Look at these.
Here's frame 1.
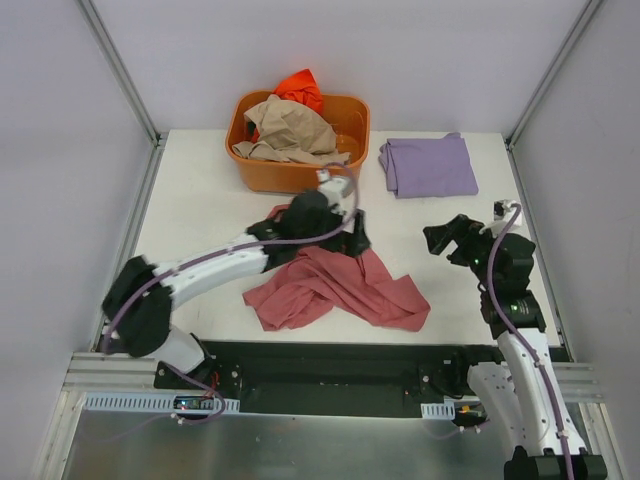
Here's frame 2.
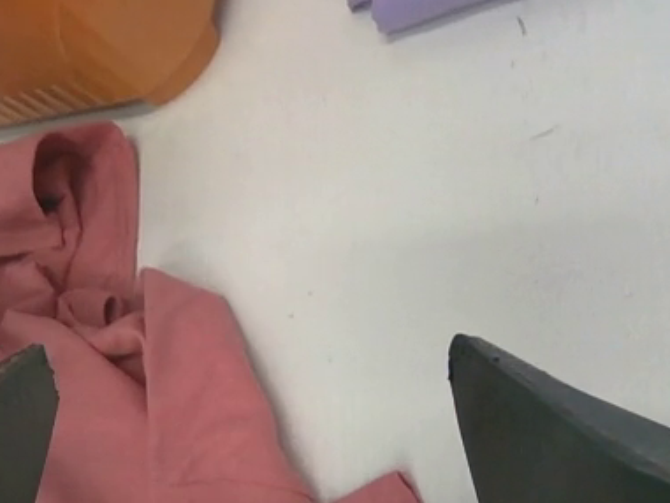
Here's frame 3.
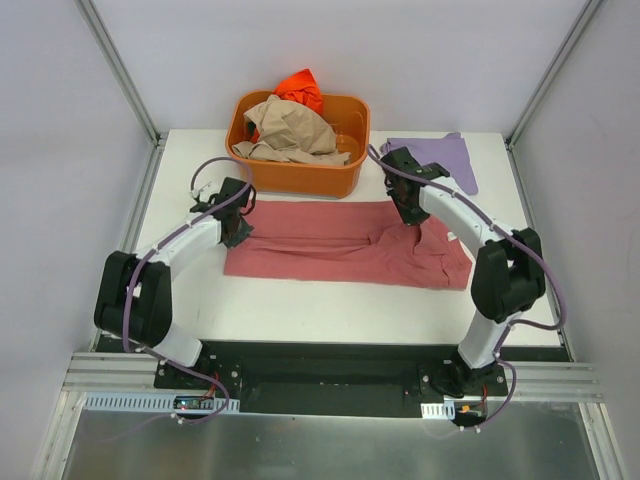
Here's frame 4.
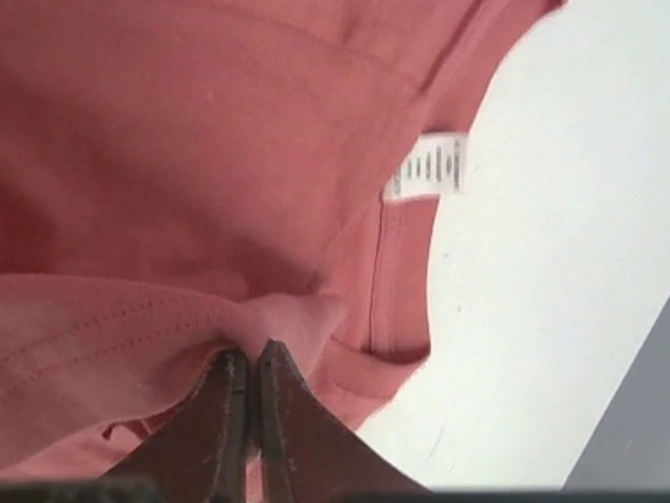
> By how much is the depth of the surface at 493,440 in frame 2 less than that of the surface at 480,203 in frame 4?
7.7 inches.
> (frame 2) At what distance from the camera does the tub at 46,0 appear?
14.3 inches.
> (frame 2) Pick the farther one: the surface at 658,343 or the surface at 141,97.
The surface at 141,97.
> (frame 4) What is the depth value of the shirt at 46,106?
8.1 inches.
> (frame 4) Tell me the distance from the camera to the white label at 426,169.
11.1 inches.
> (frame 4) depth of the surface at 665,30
13.8 inches.
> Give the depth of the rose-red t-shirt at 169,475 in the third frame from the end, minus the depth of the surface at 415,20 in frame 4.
4.1 inches.
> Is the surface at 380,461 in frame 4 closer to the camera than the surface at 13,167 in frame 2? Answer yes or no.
Yes.
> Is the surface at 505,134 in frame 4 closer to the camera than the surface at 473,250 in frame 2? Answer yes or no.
Yes.
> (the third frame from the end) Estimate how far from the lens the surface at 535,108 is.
14.9 inches.
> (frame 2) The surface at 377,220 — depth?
15.4 inches.
